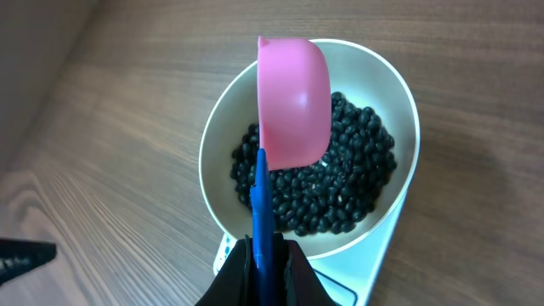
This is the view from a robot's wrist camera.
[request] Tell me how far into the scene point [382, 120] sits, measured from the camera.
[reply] 23 cm
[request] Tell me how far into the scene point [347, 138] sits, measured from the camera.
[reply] 23 cm
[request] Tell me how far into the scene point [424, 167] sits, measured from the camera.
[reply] 25 cm
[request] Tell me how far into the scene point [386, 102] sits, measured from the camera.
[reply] 21 cm
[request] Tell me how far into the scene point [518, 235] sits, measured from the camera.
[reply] 20 cm
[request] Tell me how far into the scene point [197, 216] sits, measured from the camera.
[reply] 35 cm
